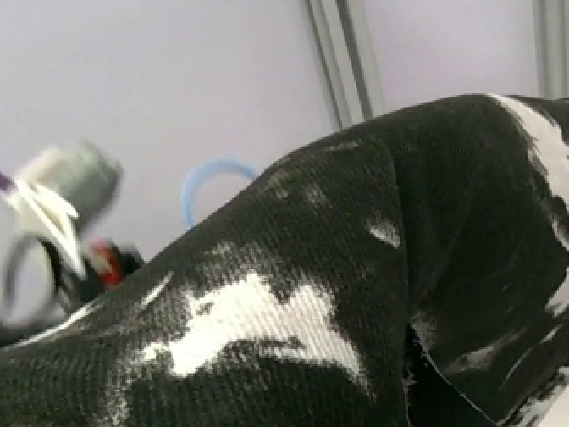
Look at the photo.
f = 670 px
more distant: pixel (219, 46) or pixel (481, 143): pixel (219, 46)
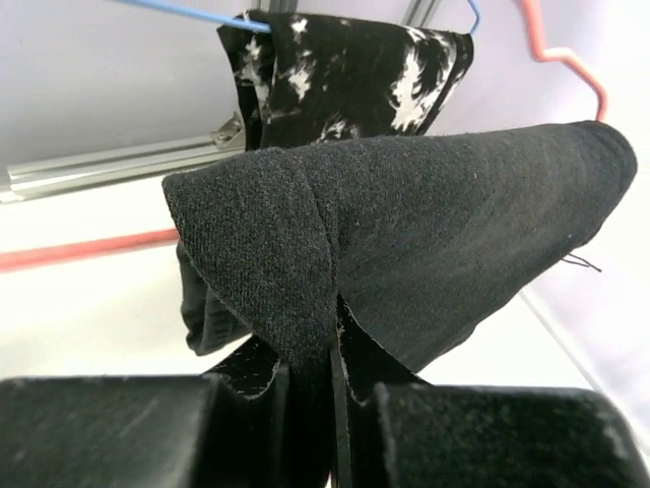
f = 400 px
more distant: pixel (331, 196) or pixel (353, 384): pixel (331, 196)
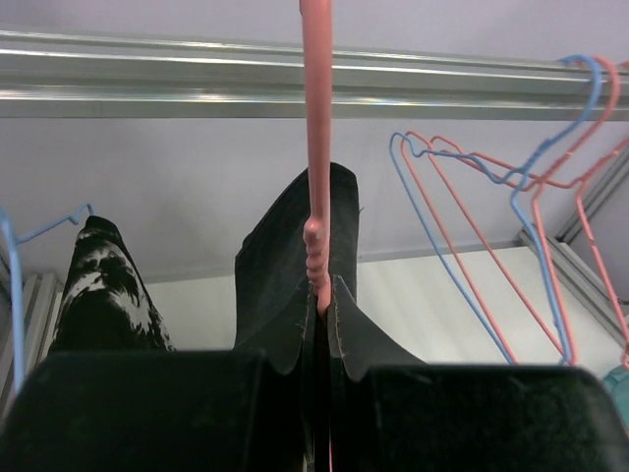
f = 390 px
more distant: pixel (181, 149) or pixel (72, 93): pixel (181, 149)
